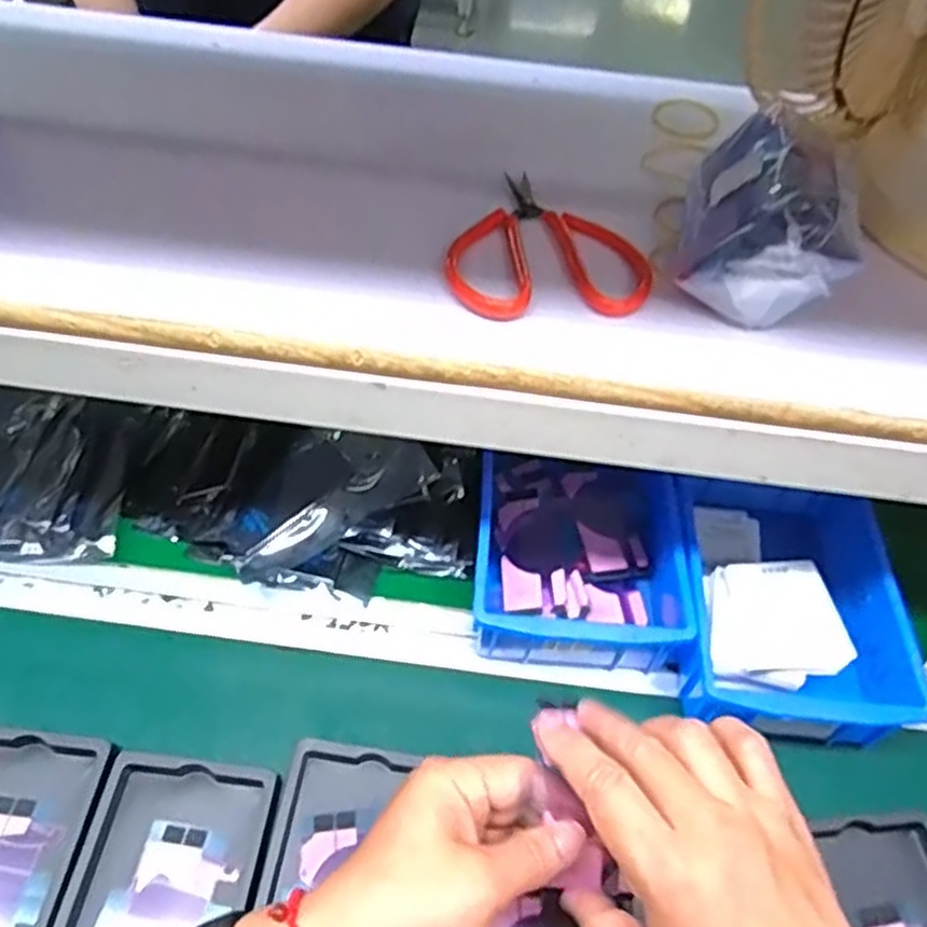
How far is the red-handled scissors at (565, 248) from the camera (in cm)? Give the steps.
Opposite edges: (442, 266), (651, 266)
Actual size across the view: about 10.9 cm
Size in pixels = 651 - 442 = 209 px
Focal length: about 790 px
Distance = focal length * actual size / size in pixels = 790 * 10.9 / 209 = 41.2 cm
